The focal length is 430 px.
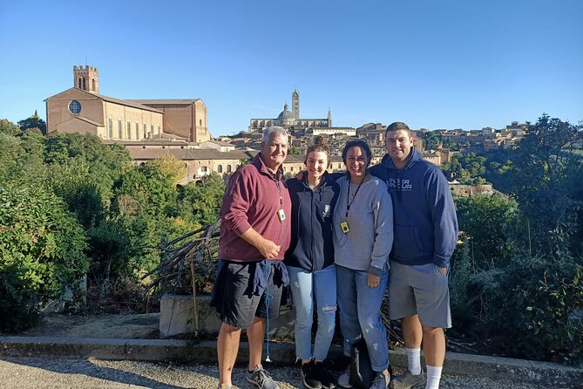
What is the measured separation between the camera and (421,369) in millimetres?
3020

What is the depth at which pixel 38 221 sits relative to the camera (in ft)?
14.1

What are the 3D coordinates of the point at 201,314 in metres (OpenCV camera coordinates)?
(-0.76, 1.01, 3.60)

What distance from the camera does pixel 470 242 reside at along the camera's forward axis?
695cm

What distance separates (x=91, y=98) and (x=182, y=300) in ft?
220

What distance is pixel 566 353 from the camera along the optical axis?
3.00m

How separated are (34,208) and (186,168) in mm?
51218

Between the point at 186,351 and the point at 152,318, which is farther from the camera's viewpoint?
the point at 152,318

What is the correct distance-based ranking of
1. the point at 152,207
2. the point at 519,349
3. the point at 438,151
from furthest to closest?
the point at 438,151, the point at 152,207, the point at 519,349

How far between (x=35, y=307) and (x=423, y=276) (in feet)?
12.1

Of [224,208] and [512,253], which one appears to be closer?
[224,208]

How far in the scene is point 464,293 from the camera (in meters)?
4.25

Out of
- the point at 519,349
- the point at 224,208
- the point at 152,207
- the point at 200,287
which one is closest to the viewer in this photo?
the point at 224,208

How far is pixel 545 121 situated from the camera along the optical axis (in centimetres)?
640

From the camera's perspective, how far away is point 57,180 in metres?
13.2

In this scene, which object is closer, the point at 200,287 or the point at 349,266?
the point at 349,266

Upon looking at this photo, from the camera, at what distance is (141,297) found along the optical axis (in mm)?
5461

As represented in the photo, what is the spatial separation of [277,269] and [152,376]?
1.25m

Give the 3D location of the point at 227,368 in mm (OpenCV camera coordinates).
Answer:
(-426, 1149, 2822)

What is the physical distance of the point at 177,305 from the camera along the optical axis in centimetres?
363

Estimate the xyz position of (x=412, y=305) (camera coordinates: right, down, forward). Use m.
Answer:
(0.82, 0.75, 2.89)

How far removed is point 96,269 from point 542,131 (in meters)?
7.44

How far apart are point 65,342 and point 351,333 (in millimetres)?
2294
